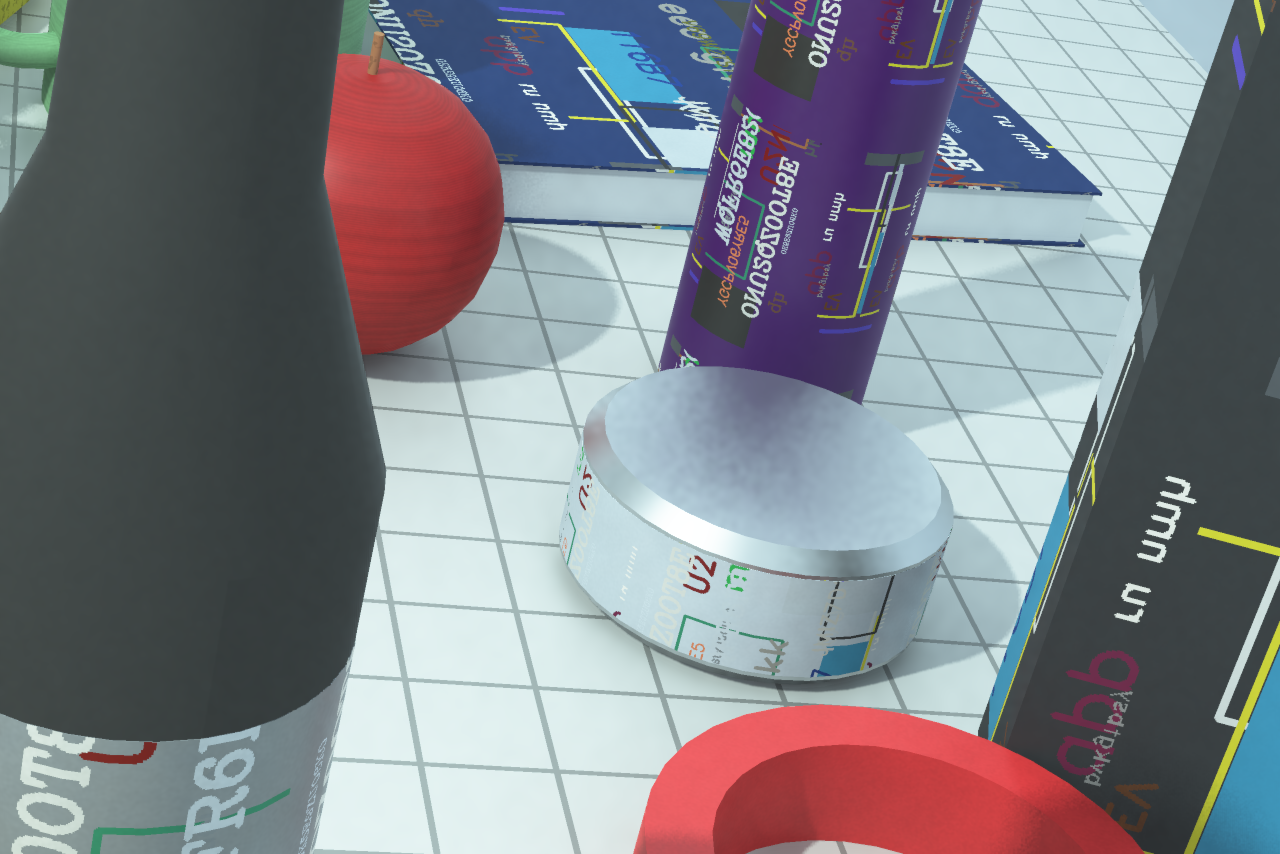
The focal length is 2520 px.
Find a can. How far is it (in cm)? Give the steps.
Pixel: (754, 524)
Endpoints: (572, 476), (936, 575)
Span in pixels = sqrt((936 - 572)^2 + (575 - 476)^2) = 377 px
Actual span: about 8.2 cm
Depth = focal length * actual span / span in pixels = 2520 * 8.2 / 377 = 54.8 cm
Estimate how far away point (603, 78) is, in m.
0.777
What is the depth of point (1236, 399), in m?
0.458
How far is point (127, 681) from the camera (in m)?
0.292
